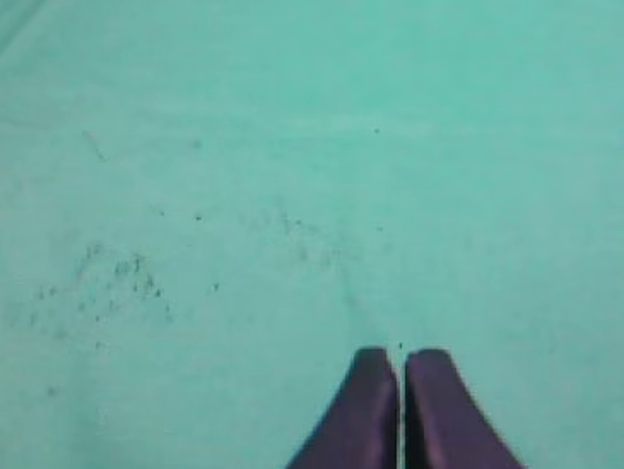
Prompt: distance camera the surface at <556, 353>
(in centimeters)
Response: 29.0

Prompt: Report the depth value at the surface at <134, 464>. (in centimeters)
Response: 28.2

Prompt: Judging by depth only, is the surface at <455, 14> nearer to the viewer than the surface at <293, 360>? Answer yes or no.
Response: no

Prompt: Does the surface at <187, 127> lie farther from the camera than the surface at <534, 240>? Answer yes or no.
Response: yes

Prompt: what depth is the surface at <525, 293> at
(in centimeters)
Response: 31.2

